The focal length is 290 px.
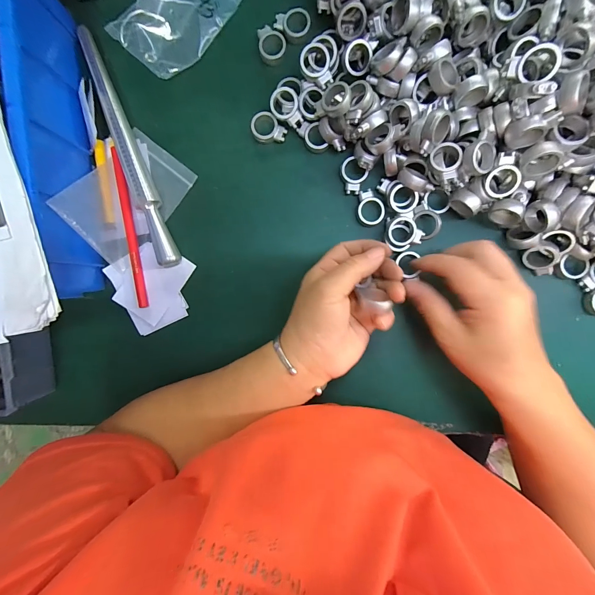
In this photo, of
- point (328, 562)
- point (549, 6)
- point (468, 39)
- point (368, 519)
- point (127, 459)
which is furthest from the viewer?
point (468, 39)

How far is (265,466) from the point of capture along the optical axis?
167 mm

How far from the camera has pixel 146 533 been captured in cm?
13.7

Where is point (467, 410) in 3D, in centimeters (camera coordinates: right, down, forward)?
(16.6, 11.0, 28.7)

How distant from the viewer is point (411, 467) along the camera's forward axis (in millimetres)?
209

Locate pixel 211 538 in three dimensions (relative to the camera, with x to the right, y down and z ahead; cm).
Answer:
(-3.7, 10.2, 12.5)

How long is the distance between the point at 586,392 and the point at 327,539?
11.86 inches

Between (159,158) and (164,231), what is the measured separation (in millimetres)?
74

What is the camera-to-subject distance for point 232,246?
11.47 inches

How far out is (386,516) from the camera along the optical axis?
0.171 meters

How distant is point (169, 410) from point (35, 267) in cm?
14.5

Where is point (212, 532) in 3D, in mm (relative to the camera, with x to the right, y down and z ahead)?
(-37, 101, 128)

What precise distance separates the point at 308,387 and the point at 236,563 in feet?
0.396

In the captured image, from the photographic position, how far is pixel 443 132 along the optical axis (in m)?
0.244

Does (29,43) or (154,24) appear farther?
(154,24)

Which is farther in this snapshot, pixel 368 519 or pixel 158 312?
pixel 158 312

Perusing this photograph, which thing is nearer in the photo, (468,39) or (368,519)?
(368,519)

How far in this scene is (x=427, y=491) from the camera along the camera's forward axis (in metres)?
0.194

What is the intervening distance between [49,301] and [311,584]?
0.238 meters

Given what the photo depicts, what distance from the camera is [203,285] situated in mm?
298

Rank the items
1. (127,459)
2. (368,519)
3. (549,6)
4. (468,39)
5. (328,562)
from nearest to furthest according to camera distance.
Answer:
(328,562)
(368,519)
(127,459)
(549,6)
(468,39)

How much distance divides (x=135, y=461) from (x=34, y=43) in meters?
0.326

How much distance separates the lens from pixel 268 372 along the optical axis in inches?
8.90
